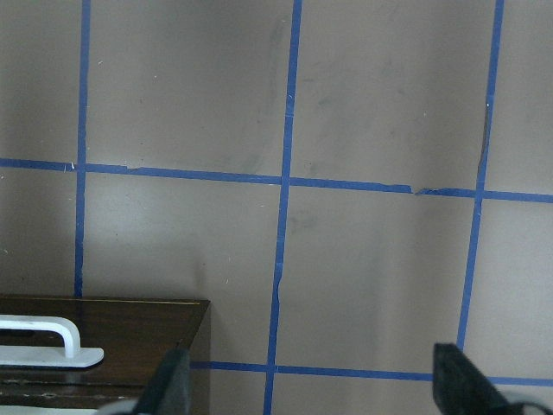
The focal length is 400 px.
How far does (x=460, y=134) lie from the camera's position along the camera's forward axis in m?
0.483

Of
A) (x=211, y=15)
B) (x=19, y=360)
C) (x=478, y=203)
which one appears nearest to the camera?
(x=19, y=360)

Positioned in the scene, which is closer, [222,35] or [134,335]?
[134,335]

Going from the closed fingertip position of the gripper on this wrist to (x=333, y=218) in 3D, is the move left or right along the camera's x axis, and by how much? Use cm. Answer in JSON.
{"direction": "right", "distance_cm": 5.6}

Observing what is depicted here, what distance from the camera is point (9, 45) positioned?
0.460 meters

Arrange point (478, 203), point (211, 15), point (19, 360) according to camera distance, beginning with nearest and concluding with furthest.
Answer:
1. point (19, 360)
2. point (211, 15)
3. point (478, 203)

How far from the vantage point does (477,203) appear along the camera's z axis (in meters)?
0.493

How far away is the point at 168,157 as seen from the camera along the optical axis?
47.8cm

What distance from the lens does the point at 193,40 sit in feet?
1.522

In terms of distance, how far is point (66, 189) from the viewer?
48.0 cm

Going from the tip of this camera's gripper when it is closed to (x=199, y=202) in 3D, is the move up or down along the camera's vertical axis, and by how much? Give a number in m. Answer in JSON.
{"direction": "up", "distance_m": 0.065}

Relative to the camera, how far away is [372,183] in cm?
48.7

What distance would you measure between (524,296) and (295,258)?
0.295 meters

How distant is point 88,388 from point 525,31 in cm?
59.0

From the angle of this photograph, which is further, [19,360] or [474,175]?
[474,175]

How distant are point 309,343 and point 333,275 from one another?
9.3 cm

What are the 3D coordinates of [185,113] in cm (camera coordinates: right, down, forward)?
(-10.9, -11.3, 47.3)

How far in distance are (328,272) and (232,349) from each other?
0.156 m

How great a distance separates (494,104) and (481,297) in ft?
0.785

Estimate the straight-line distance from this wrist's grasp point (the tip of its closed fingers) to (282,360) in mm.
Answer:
374

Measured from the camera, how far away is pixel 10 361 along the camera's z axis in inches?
14.14

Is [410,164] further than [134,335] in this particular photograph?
Yes

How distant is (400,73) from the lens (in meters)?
0.473

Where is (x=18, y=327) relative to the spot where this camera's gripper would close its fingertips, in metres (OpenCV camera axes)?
(-0.252, 0.052, 0.209)

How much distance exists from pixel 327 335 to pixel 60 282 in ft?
1.104

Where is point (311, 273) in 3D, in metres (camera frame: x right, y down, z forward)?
(0.042, 0.080, 0.498)

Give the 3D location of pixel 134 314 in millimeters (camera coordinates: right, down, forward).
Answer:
(-162, 119, 453)
